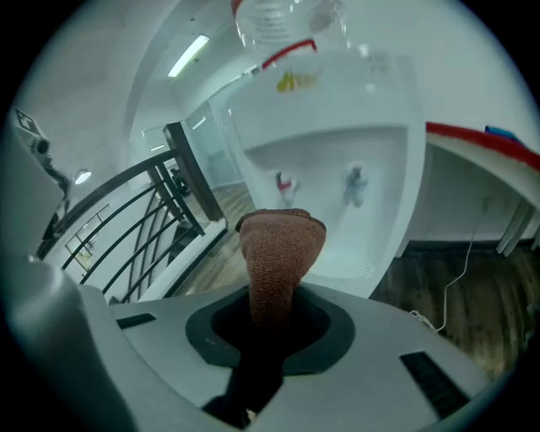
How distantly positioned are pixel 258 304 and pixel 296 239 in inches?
1.88

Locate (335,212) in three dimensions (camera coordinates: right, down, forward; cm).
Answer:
(11.2, -0.9, 21.6)

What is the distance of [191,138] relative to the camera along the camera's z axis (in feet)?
10.428

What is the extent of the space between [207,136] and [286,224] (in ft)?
13.495

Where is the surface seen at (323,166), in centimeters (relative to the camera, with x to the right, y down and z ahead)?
(7.6, -7.7, 17.7)

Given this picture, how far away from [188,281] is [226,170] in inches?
125.91

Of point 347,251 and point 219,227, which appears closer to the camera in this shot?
point 347,251

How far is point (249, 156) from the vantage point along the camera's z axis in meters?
0.214

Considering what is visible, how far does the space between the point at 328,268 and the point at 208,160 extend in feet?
13.945

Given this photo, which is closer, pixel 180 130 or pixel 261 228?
pixel 261 228

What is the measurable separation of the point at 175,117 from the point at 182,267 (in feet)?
13.808

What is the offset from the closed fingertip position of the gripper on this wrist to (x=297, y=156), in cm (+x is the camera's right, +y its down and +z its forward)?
(4.4, -14.6, 7.6)

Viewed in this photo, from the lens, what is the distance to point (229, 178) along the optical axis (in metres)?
3.568

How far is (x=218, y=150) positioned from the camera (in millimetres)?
3129

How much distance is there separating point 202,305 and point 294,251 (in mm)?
62

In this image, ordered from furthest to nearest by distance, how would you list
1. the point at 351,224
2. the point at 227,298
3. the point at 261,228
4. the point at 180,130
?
1. the point at 180,130
2. the point at 351,224
3. the point at 261,228
4. the point at 227,298

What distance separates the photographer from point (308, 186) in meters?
0.207

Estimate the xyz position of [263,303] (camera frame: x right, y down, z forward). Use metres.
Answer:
(-0.006, 0.053, 0.069)

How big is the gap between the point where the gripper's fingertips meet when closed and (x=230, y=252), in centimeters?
118.2

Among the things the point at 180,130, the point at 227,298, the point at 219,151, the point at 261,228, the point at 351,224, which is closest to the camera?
the point at 227,298

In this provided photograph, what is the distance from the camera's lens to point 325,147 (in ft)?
0.507

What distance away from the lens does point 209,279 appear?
94.4cm

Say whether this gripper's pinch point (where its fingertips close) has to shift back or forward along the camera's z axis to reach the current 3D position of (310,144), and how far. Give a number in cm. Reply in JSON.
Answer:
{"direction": "forward", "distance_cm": 5.2}

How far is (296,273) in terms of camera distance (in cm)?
7.5

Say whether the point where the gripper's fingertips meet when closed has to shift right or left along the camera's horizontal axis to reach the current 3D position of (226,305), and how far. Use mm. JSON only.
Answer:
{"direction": "left", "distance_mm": 19}

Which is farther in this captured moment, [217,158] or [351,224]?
[217,158]

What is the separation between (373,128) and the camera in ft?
0.347
